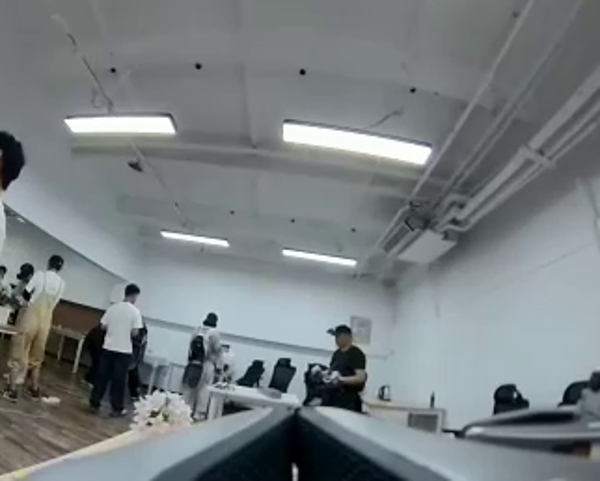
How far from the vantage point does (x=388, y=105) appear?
8.640 ft

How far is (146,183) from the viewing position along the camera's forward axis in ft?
13.369

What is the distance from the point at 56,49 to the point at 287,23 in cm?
238.9

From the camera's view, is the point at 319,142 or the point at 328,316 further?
the point at 328,316

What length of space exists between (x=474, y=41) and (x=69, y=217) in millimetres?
5202

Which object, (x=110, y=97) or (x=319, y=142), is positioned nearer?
(x=319, y=142)

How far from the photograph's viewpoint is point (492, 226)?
9.668 ft

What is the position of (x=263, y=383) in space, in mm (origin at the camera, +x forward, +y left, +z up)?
(4557, 628, -2524)

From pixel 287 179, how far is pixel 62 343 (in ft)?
18.942

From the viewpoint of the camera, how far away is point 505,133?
250.4 centimetres

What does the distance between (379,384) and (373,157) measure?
13.013ft

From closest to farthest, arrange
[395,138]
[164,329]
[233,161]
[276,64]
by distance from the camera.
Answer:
[395,138] → [276,64] → [233,161] → [164,329]

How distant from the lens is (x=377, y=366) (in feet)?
15.893

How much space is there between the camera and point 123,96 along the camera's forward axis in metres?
2.746

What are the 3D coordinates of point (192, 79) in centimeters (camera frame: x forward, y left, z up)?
(258.5, 106.9, 167.4)

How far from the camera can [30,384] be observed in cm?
227.8

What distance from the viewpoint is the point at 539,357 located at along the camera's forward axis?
1.895 metres

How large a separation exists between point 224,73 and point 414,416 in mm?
4949

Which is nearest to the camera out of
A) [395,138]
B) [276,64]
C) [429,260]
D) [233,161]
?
[395,138]

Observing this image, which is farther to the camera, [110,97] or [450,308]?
[450,308]

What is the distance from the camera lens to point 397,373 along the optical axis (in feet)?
14.597

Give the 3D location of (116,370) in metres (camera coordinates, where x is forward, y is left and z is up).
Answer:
(2.850, 2.272, -1.582)

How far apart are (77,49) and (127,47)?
0.768 m
